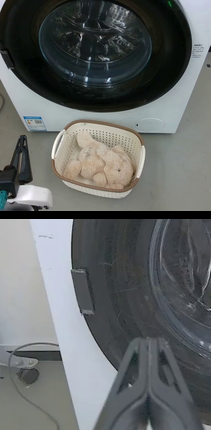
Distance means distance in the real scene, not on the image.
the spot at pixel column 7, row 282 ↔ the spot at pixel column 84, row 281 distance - 0.763 m
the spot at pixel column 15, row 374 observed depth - 1.187 m
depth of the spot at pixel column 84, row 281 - 0.402 m
